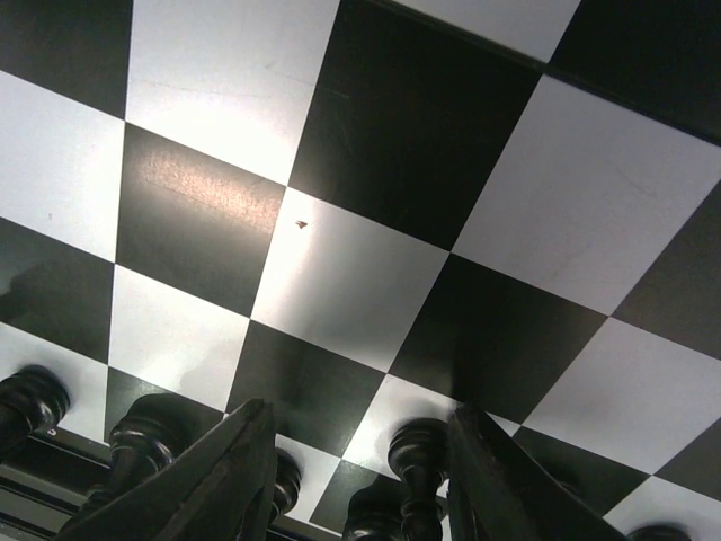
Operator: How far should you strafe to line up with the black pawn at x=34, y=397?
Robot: 3.4 in to the left
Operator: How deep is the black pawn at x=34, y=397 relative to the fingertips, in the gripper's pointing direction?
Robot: about 0.6 in
